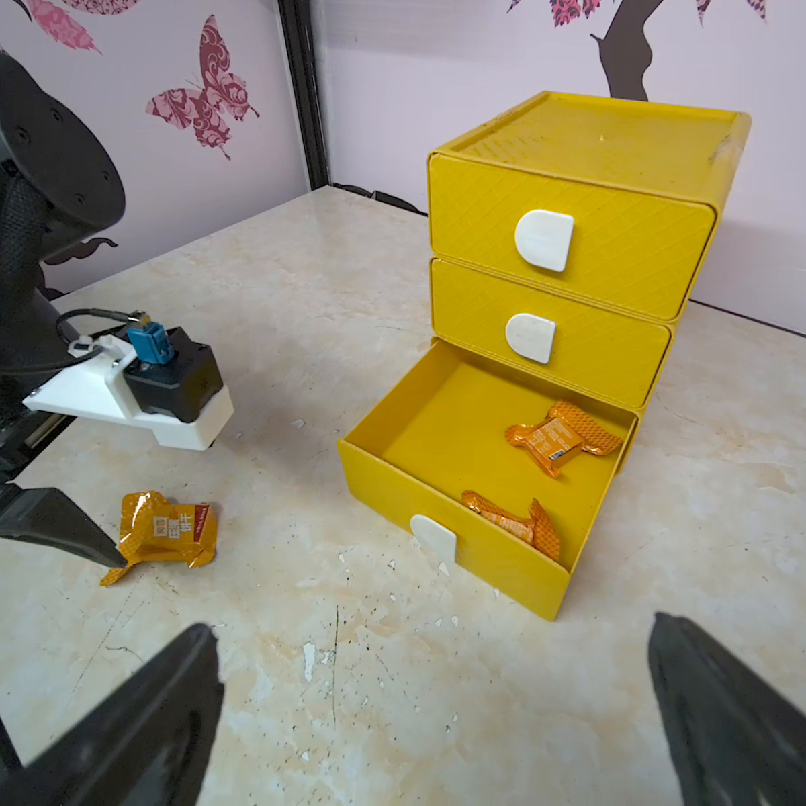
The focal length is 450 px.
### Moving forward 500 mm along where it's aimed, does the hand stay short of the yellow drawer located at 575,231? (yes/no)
no

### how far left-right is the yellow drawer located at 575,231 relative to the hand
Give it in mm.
right by 87

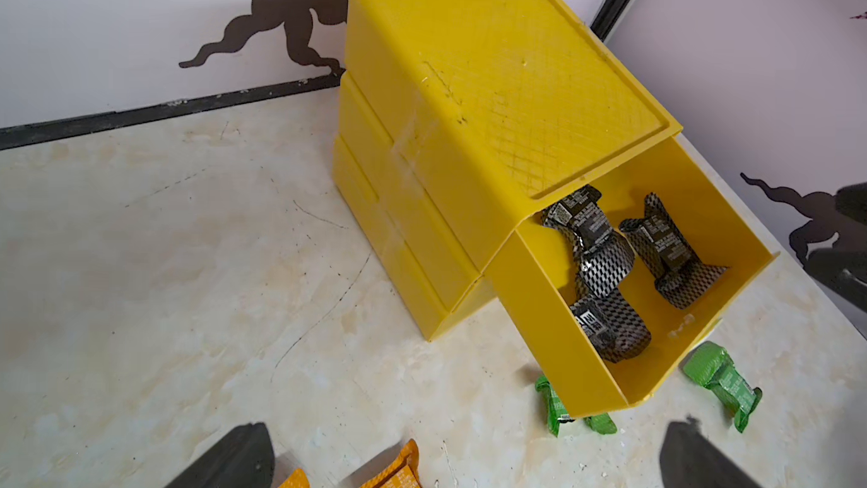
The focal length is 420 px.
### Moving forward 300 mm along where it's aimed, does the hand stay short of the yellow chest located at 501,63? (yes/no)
no

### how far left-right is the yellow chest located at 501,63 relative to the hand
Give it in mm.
right by 33

